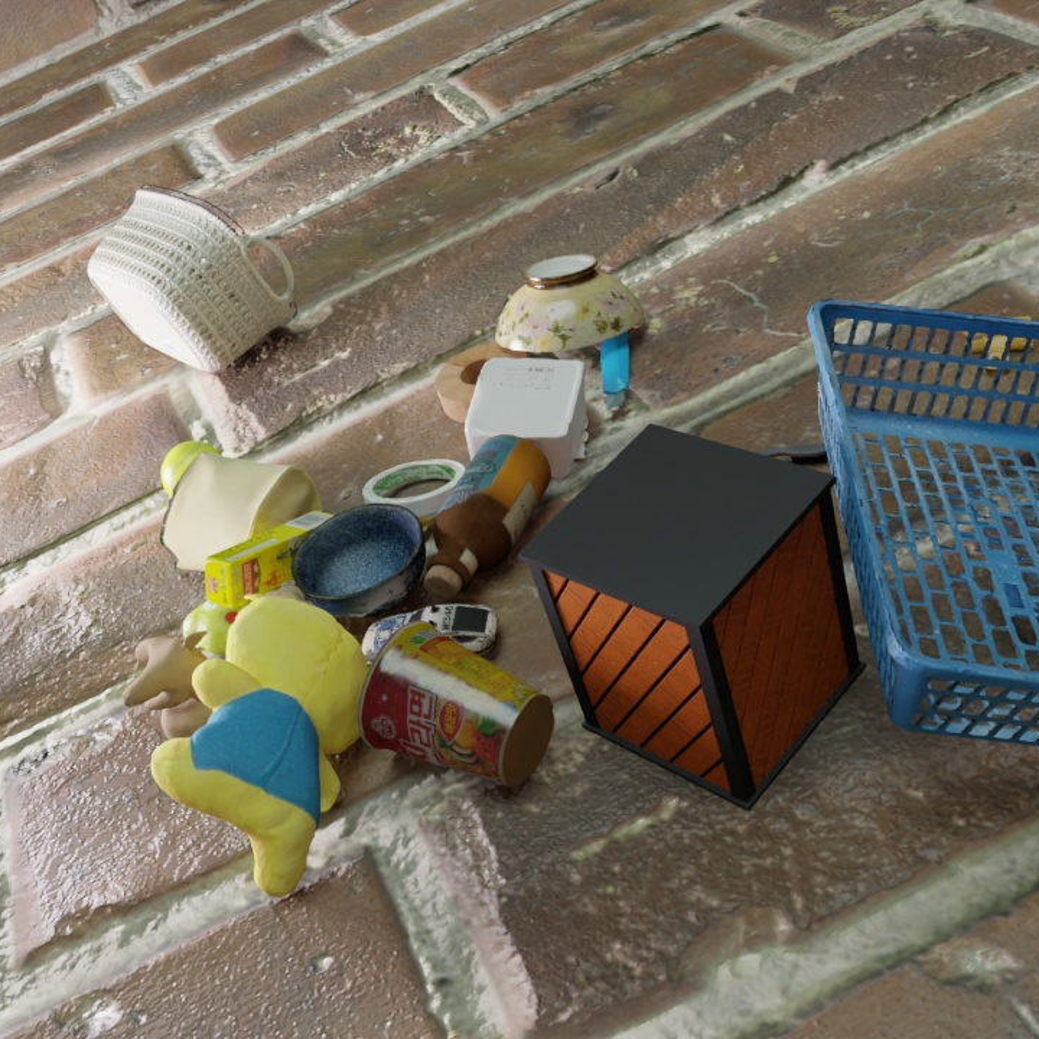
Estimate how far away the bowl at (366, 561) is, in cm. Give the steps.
Endpoints: (293, 561), (425, 561)
Actual size ≈ 11.0 cm
Size in the image = 425 - 293 = 132 px
Focal length ≈ 1320 px
Depth = focal length · actual size / size in the image = 1320 · 11.0 / 132 = 110.0 cm
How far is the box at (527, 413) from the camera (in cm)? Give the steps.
Endpoints: (464, 421), (587, 421)
Actual size ≈ 11.1 cm
Size in the image = 587 - 464 = 123 px
Depth = focal length · actual size / size in the image = 1320 · 11.1 / 123 = 119.1 cm
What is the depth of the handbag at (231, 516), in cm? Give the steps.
Endpoints: (162, 543), (304, 470)
Actual size ≈ 14.6 cm
Size in the image = √((304 - 162)² + (543 - 470)²) = 160 px
Depth = focal length · actual size / size in the image = 1320 · 14.6 / 160 = 120.5 cm
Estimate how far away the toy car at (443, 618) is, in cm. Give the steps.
Endpoints: (364, 634), (497, 628)
Actual size ≈ 10.4 cm
Size in the image = √((497 - 364)² + (634 - 628)²) = 133 px
Depth = focal length · actual size / size in the image = 1320 · 10.4 / 133 = 103.2 cm
